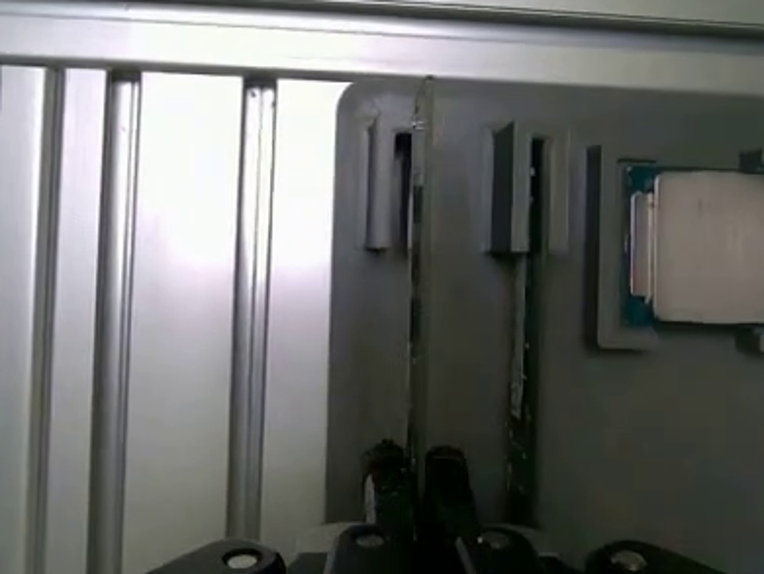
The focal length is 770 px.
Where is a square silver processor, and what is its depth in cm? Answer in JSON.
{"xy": [714, 234], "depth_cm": 20.7}
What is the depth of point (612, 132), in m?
0.219
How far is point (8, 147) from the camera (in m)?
0.219
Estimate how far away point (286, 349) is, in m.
0.222
